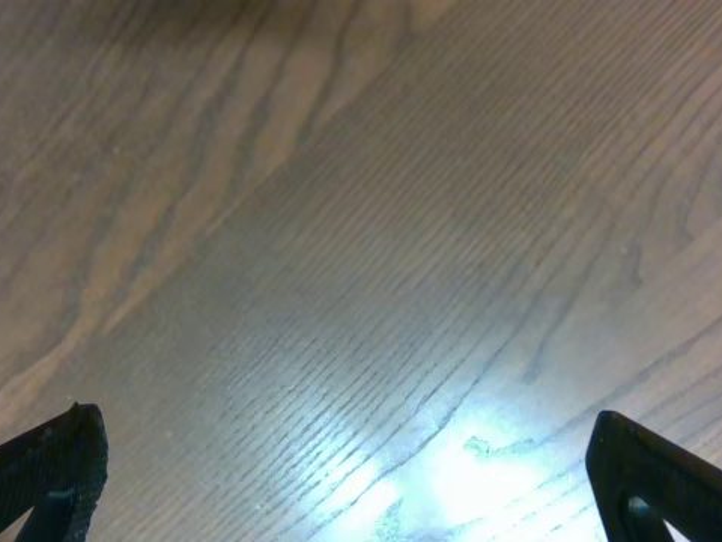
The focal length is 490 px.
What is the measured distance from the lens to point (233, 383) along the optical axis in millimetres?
261

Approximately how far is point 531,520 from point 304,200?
22.8cm

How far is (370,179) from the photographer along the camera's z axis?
0.819 feet

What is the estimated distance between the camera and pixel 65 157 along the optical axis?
0.235 meters

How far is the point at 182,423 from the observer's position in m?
0.263

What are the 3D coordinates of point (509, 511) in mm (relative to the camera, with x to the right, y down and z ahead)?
(87, 141, 288)

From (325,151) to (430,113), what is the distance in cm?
5.6

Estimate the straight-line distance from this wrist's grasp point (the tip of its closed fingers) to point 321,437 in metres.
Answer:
0.186

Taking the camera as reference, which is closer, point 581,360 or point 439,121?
point 439,121

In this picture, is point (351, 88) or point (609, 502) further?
point (351, 88)

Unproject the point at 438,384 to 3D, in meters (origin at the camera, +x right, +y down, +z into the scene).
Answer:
(0.043, 0.063, 0.271)

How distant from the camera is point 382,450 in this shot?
0.275m

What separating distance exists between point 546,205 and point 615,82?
2.79 inches

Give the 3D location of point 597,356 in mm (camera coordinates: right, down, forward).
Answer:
(132, 47, 276)

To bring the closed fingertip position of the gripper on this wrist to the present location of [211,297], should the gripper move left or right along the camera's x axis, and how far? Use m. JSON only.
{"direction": "left", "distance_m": 0.075}

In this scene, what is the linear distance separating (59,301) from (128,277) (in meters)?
0.038

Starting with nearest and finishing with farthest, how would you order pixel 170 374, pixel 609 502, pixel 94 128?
pixel 609 502 → pixel 94 128 → pixel 170 374

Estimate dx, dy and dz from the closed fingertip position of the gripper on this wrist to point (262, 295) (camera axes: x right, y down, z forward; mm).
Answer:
(-49, -21, 160)

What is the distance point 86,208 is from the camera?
24.0 centimetres

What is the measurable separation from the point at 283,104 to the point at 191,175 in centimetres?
5.8

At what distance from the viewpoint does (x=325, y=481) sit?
0.903 ft

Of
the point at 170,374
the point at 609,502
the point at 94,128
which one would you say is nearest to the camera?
the point at 609,502

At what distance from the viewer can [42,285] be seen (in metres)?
0.244

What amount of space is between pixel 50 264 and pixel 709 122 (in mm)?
350

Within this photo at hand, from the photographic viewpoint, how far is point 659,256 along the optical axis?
269mm

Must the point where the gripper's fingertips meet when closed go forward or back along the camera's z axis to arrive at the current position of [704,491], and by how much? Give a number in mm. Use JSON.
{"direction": "back", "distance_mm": 27}

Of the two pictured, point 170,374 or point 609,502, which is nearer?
point 609,502
